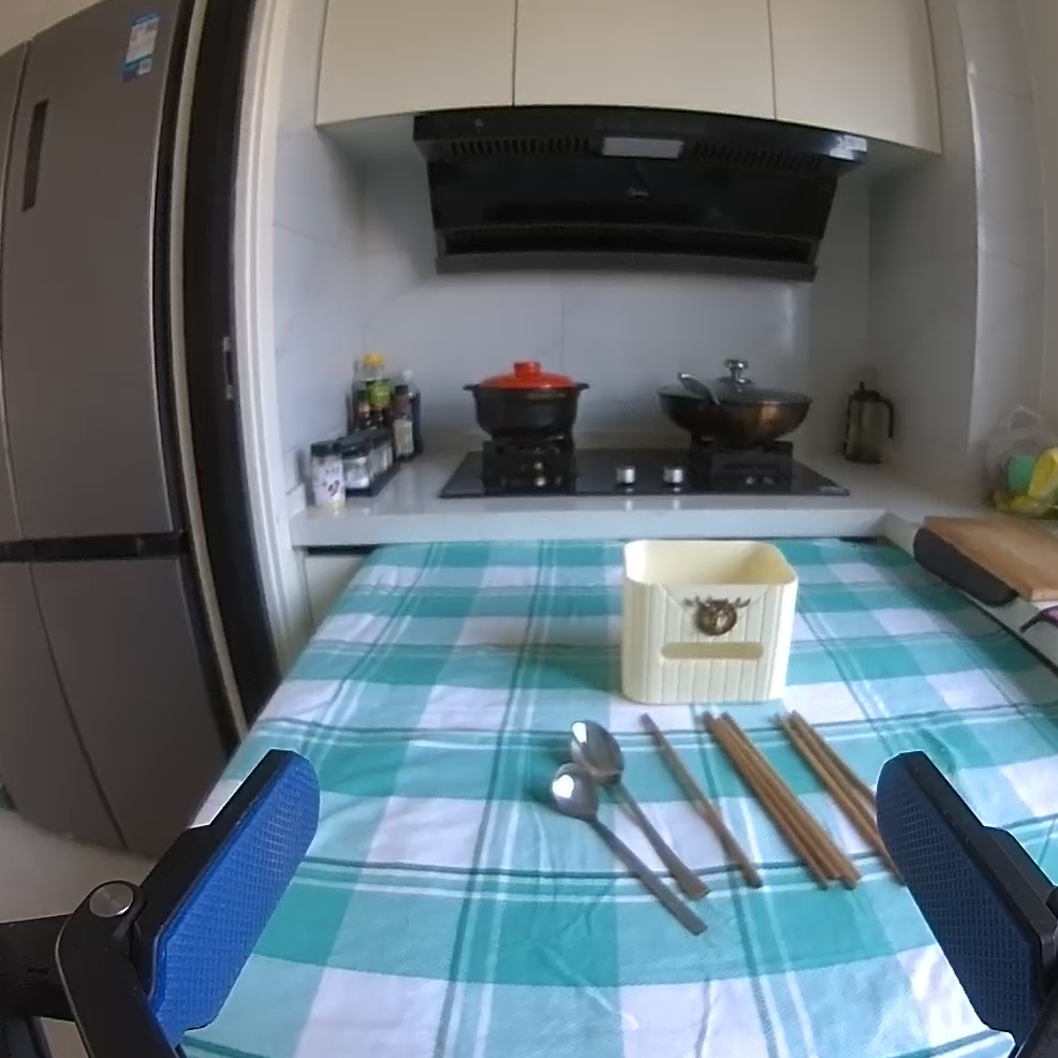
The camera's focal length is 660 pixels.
<question>nearer the camera? the cream utensil holder at pixel column 705, row 605 or the stove at pixel column 508, row 465</question>
<answer>The cream utensil holder</answer>
<question>For a two-finger grasp, how wide is the cream utensil holder at pixel column 705, row 605? No need to be exact. Spell it out.</question>
<answer>One hundred sixty-one millimetres</answer>
<question>Looking at this photo, what's the depth of the fridge? No need to be exact. Spell it out.</question>
<answer>Nine hundred seventy-three millimetres</answer>
